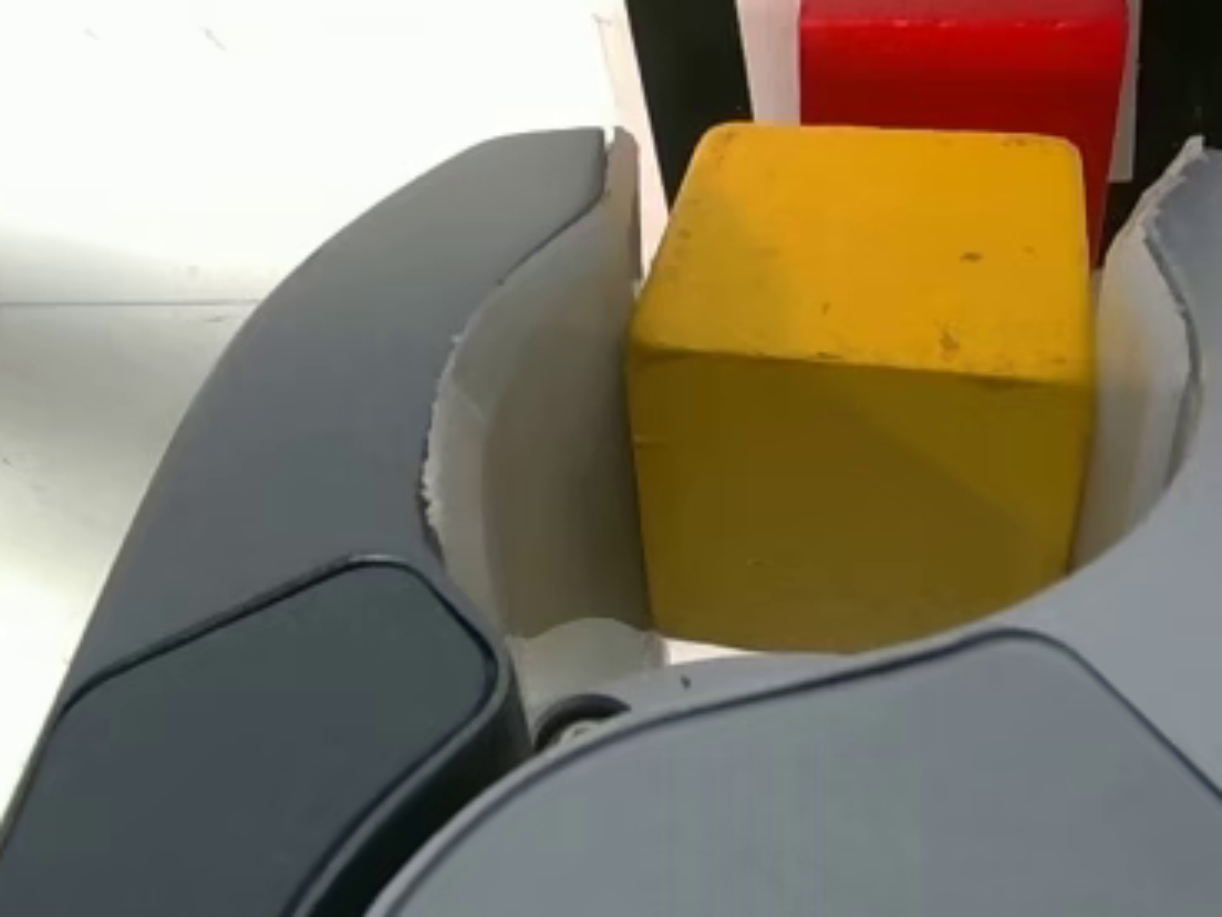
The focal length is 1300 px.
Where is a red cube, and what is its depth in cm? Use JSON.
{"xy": [954, 8], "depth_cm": 16.4}
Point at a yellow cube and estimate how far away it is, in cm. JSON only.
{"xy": [858, 347], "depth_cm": 10.4}
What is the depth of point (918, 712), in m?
0.060
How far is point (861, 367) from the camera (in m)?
0.103
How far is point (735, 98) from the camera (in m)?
0.219
